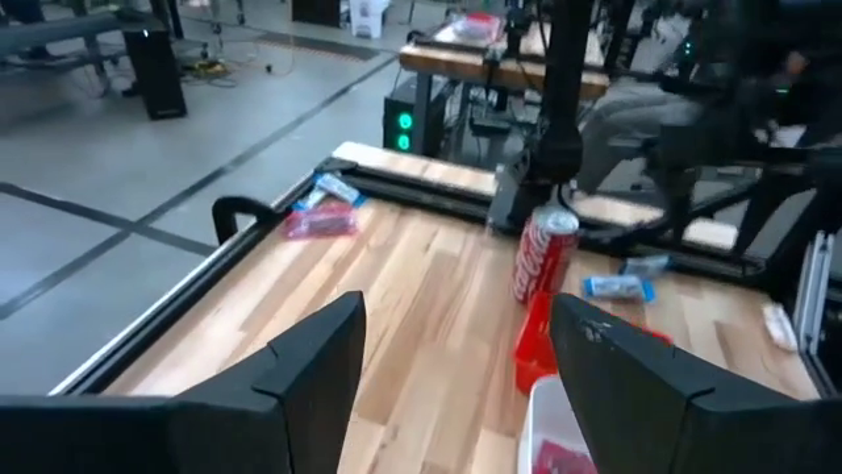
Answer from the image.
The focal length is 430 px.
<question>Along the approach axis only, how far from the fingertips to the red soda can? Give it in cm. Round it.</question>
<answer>Approx. 37cm.</answer>
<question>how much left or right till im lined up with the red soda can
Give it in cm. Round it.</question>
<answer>13cm right, approximately.</answer>
